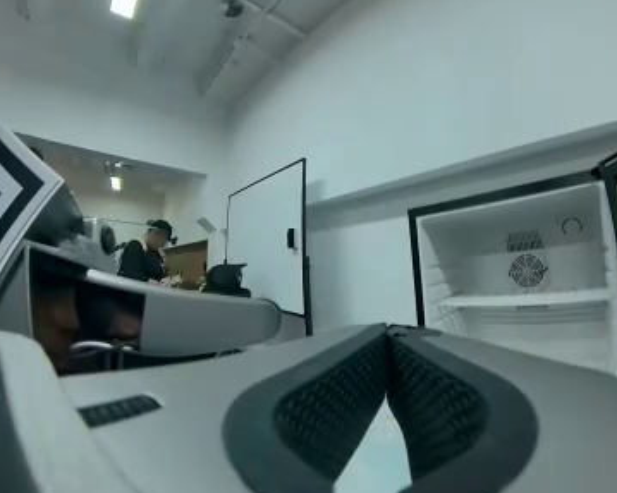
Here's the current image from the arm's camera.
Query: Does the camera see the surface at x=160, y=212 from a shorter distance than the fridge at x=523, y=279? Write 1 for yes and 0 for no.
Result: 0
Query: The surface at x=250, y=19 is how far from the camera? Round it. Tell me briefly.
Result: The depth is 1.8 m.
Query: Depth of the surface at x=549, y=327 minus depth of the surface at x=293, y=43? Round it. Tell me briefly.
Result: That's about -1.6 m.
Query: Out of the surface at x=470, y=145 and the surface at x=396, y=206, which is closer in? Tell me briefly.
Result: Going with the surface at x=470, y=145.
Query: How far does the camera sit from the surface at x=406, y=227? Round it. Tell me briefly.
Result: The surface at x=406, y=227 sits about 1.2 m away.
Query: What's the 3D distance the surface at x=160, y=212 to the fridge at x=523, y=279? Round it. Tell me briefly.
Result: Around 5.1 m, point to point.
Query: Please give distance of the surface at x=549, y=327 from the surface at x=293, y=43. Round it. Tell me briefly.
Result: Just about 2.7 m.
